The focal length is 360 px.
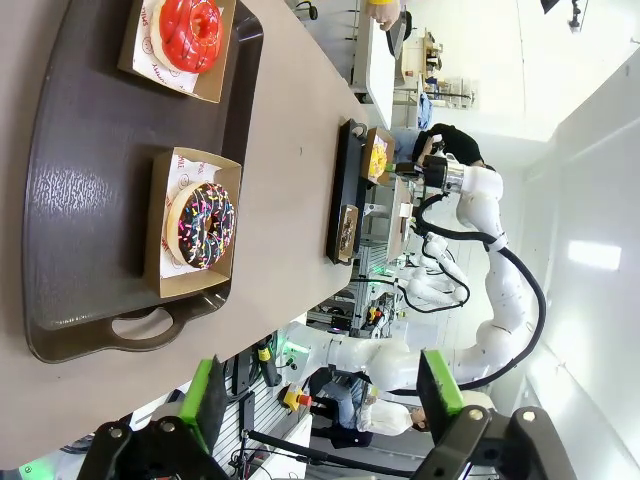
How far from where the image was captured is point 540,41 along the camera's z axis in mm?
3668

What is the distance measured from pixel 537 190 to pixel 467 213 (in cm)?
407.4

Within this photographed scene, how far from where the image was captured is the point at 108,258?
0.292m

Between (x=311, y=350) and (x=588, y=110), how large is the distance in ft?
11.954

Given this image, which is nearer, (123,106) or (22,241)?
(22,241)

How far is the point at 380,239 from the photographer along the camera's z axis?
3057 millimetres

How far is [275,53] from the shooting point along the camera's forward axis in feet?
1.728

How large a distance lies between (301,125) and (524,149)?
4.453 metres

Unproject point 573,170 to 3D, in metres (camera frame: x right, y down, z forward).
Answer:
(2.682, -0.786, 3.112)

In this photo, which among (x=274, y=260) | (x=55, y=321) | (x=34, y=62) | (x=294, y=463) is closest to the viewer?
(x=34, y=62)

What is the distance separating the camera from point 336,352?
43.11 inches

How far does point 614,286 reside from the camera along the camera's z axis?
6.857ft

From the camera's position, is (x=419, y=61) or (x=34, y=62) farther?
(x=419, y=61)

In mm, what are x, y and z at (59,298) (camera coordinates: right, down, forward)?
(-215, 44, 243)

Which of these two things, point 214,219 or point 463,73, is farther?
point 463,73

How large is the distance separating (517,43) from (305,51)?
4.804m

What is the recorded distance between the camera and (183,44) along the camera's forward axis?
28.5cm

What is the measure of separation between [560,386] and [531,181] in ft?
9.418

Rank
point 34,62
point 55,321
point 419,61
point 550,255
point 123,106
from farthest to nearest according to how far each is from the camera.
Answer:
point 419,61 → point 550,255 → point 123,106 → point 55,321 → point 34,62

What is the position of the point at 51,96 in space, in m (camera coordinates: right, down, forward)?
(-0.204, -0.113, 0.205)

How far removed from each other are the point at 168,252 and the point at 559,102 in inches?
197.32

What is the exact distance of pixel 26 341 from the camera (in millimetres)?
193

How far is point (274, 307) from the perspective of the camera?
666 millimetres
